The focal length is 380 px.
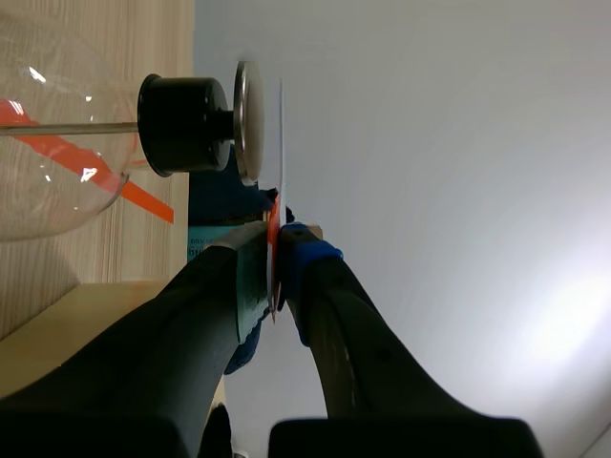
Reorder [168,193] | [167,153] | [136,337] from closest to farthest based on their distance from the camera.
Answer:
[136,337], [167,153], [168,193]

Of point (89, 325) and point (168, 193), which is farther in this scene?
point (168, 193)

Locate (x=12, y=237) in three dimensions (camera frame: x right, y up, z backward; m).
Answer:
(-0.183, -0.007, -0.225)

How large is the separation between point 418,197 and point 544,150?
38.6 cm

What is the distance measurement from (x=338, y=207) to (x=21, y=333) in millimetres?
1000

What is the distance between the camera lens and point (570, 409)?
1901mm

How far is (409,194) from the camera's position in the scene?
3.800 ft

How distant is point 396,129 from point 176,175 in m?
0.704

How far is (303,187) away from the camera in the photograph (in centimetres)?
113.1

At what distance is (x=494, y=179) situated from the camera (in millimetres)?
1138

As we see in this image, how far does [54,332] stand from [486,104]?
108.9 centimetres

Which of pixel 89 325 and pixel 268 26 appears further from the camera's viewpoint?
pixel 268 26

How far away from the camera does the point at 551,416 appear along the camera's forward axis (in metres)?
1.929

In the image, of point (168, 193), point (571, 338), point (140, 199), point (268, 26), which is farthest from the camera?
point (571, 338)

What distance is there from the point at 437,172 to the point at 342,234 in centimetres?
35.5

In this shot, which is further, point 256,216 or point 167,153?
point 256,216

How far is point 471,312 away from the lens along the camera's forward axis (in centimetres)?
145.7

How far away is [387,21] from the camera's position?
897mm

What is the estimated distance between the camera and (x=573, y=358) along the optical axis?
64.79 inches

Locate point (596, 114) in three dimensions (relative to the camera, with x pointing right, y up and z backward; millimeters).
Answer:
(801, 317, -1036)

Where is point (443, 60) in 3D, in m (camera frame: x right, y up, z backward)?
(0.338, 0.426, -0.949)

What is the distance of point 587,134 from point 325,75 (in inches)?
30.76

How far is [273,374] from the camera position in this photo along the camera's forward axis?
5.296 feet
